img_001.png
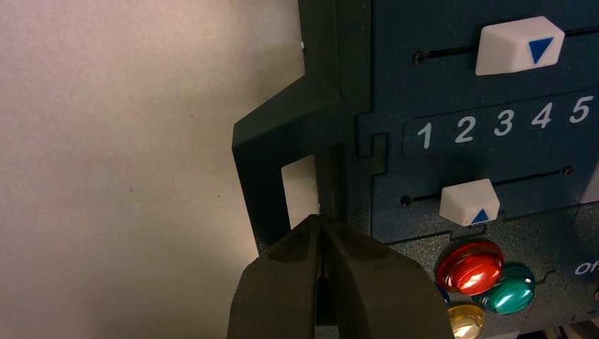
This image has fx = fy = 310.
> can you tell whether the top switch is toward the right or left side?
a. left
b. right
b.
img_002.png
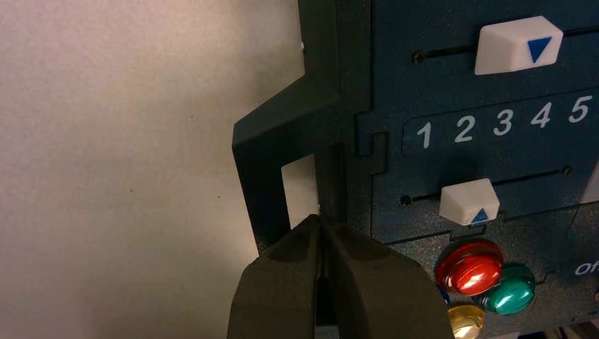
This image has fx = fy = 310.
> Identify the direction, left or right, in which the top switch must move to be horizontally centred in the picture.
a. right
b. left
b.
